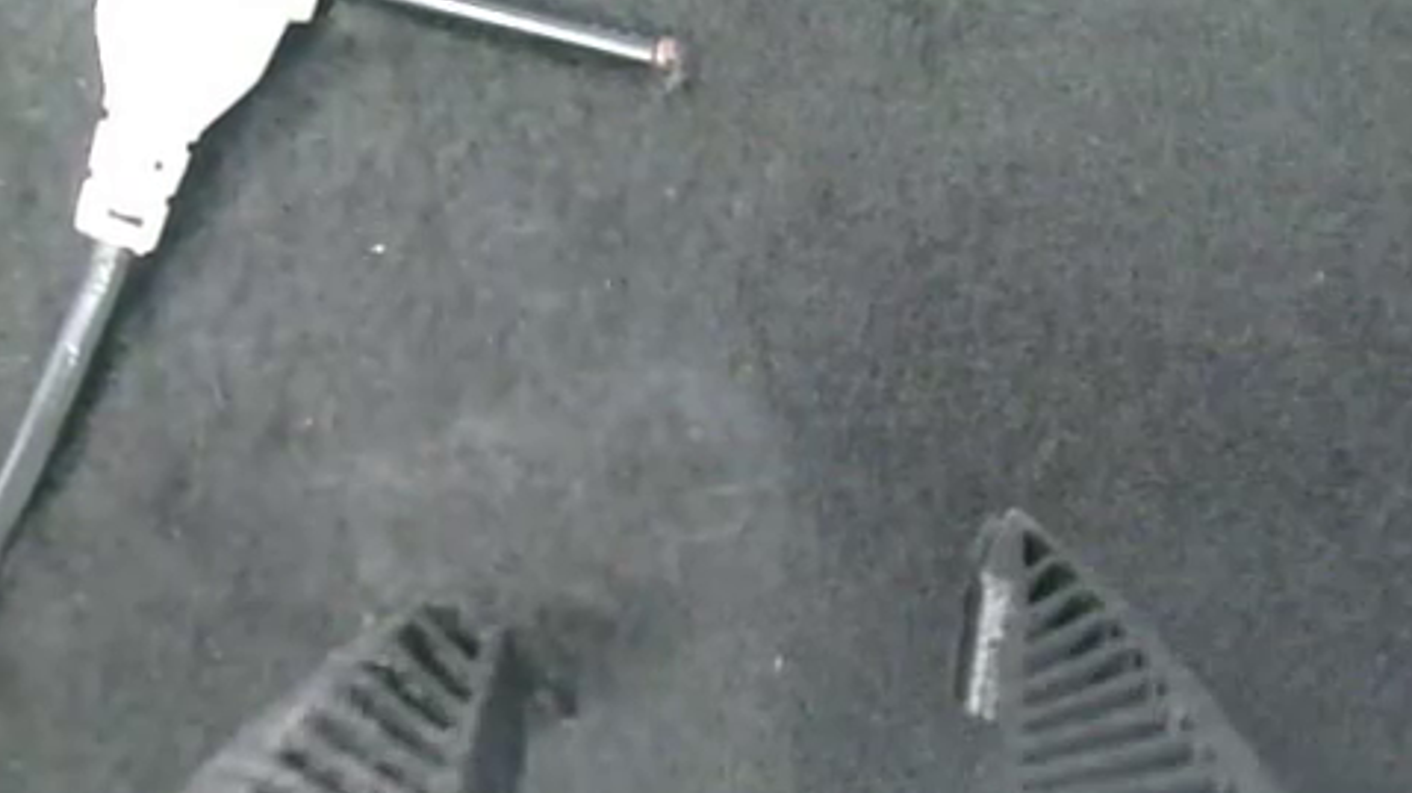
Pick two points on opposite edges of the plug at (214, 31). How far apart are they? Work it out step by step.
Real span ≈ 2.2 cm
Opposite edges: (95, 21), (280, 37)
Span in the image = √((280 − 95)² + (37 − 21)²) = 186 px
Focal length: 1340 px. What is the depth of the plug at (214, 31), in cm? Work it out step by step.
Distance from the camera = focal length × real span ÷ span in the image = 1340 × 2.2 ÷ 186 = 15.8 cm
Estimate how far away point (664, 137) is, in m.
0.162
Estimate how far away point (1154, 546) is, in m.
0.153
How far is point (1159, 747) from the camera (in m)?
0.104
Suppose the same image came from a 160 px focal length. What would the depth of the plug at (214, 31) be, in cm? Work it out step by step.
Distance from the camera = focal length × real span ÷ span in the image = 160 × 2.2 ÷ 186 = 1.9 cm
